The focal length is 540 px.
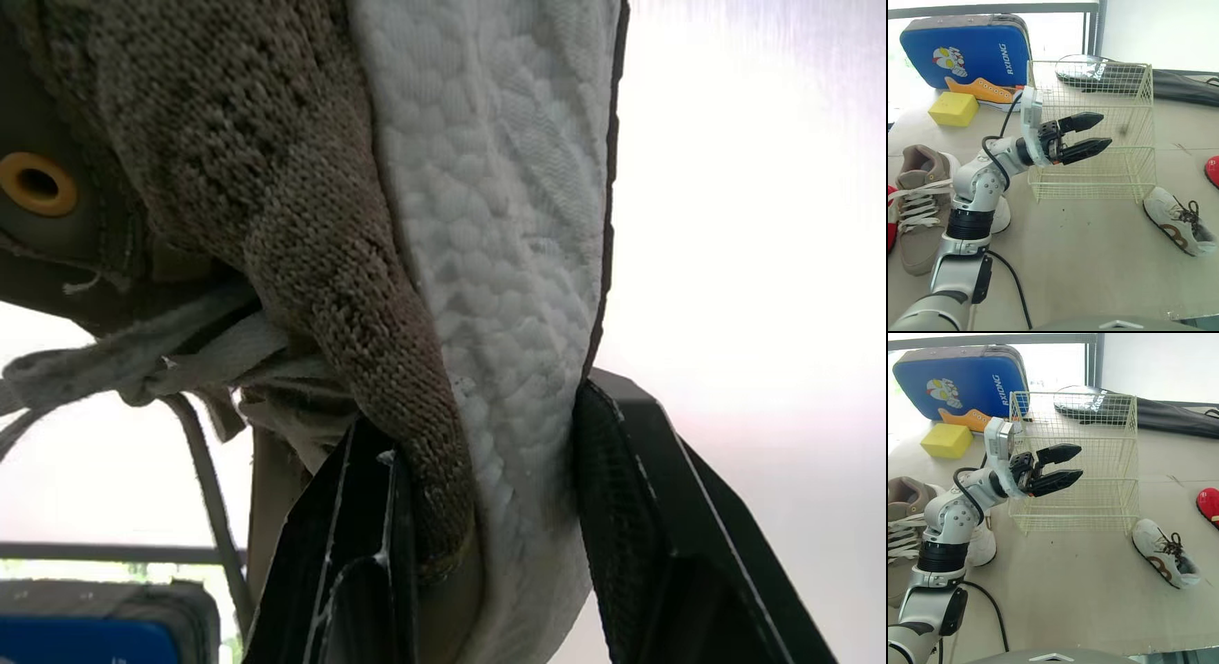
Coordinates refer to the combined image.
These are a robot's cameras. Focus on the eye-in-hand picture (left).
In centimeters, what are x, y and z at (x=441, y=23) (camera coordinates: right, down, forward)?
(0.1, -3.9, 6.6)

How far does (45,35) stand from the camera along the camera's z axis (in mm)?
61

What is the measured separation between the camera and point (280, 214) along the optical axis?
0.202 ft

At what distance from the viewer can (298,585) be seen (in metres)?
0.060

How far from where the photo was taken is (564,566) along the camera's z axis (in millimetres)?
93

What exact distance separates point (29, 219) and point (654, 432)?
94 mm

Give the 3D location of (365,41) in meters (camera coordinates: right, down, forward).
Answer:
(-0.008, -0.034, 0.062)

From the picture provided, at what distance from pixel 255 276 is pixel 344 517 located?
0.031 metres

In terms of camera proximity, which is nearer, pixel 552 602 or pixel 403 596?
pixel 403 596

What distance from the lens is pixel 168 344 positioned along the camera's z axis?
79 mm

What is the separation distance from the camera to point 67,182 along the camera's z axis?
7.3cm

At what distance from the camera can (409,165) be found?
6.8cm

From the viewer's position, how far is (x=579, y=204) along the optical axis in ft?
0.276

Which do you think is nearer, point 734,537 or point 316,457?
point 734,537

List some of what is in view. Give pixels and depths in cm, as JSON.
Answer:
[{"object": "large tan knit shoe", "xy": [415, 206], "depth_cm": 6.9}]

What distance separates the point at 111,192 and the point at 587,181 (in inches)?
2.72

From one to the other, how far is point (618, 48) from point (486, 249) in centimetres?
4.7
